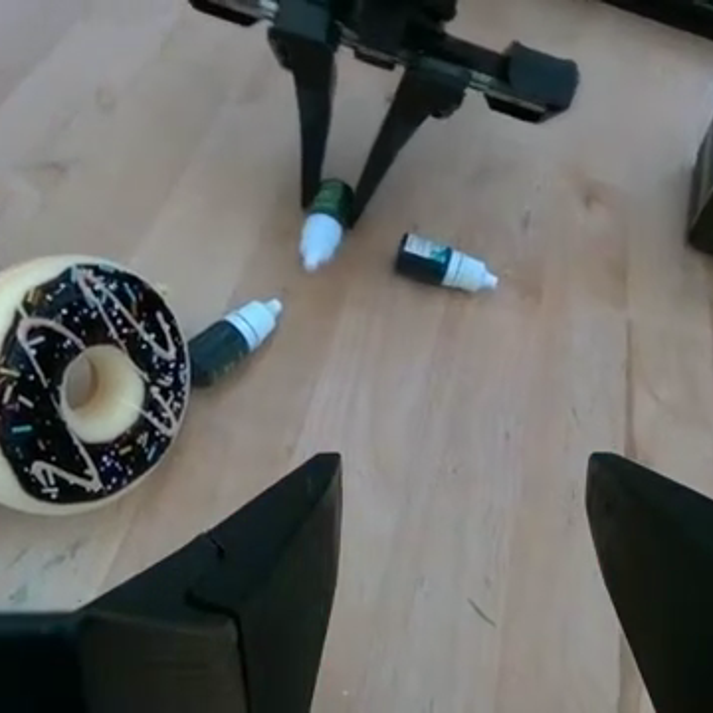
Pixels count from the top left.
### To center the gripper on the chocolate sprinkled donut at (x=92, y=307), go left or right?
Confirmed: left.

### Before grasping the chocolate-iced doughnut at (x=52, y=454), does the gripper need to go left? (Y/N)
Y

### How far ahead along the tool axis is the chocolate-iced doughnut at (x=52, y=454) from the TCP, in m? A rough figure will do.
0.07 m ahead.

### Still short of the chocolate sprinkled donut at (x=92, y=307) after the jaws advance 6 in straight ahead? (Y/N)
N

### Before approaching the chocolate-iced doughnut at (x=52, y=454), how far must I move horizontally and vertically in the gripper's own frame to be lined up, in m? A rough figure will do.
The gripper should go 0.11 m left and 0.03 m down.

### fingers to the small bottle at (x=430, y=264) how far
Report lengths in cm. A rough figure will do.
Close to 20 cm.

